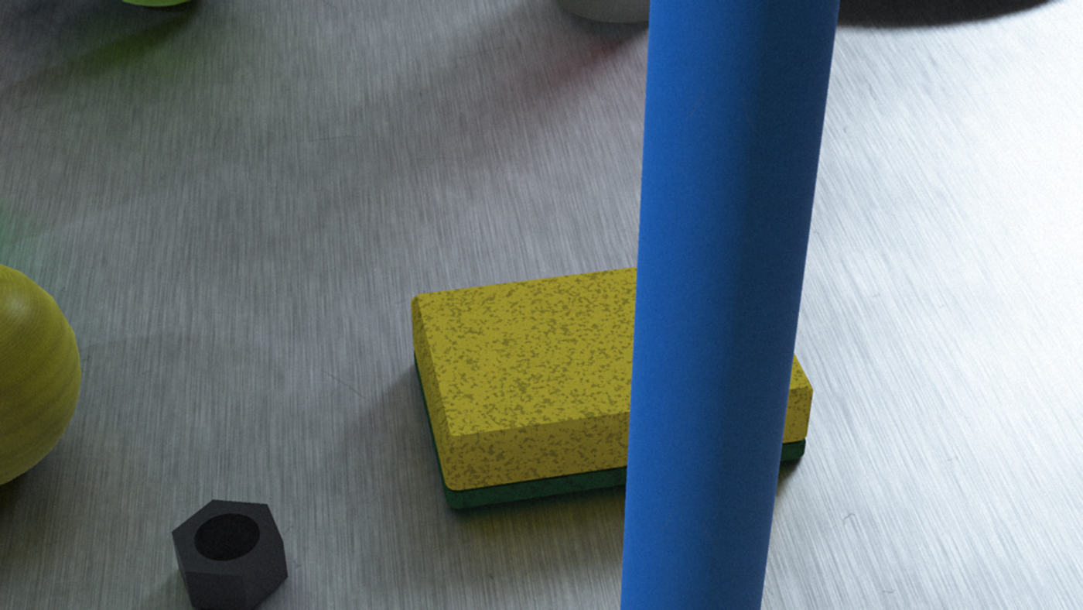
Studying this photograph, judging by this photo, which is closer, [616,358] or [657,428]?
[657,428]

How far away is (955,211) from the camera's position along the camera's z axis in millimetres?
552

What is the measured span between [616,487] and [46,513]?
15.7cm

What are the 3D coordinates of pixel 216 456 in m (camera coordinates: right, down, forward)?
(-0.093, 0.043, 0.454)

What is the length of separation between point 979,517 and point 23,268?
1.025ft

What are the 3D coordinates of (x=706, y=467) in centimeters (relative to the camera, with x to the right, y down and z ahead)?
(2.5, 2.4, 24.0)

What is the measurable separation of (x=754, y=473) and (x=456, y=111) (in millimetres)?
379

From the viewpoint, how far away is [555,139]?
1.932 ft

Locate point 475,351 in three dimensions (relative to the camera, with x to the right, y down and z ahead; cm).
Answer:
(-1.9, 1.3, 45.1)

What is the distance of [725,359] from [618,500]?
218mm

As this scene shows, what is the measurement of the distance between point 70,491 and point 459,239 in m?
0.16

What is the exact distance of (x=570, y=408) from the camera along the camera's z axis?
16.99 inches

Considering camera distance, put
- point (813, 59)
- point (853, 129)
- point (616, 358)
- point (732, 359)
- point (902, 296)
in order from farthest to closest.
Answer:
point (853, 129)
point (902, 296)
point (616, 358)
point (732, 359)
point (813, 59)

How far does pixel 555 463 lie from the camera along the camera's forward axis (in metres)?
0.43

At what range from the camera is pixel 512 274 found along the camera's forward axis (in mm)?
523

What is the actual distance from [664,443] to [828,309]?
0.913 ft

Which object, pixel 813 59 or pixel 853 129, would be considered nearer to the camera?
pixel 813 59

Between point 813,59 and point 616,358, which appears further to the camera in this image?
point 616,358

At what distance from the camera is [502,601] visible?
16.21 inches

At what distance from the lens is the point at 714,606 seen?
0.852ft

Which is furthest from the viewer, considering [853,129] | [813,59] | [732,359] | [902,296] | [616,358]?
[853,129]

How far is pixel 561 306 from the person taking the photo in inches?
18.39

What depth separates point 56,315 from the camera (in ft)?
1.42
